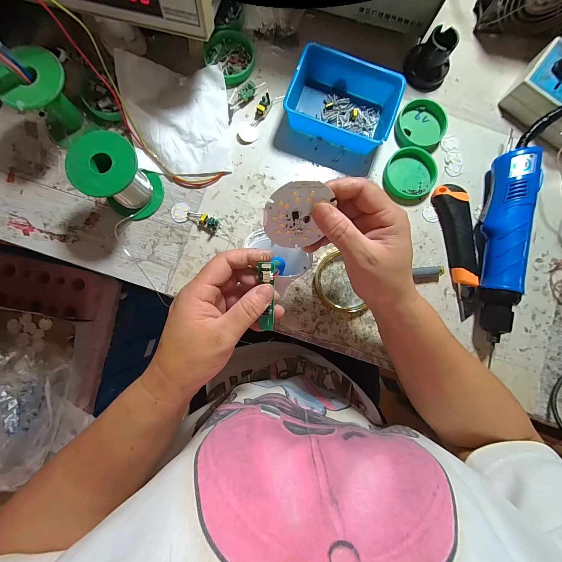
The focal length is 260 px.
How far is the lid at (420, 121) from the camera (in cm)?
33.7
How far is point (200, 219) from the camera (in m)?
0.310
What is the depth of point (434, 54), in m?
0.310
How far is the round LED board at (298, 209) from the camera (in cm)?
21.0
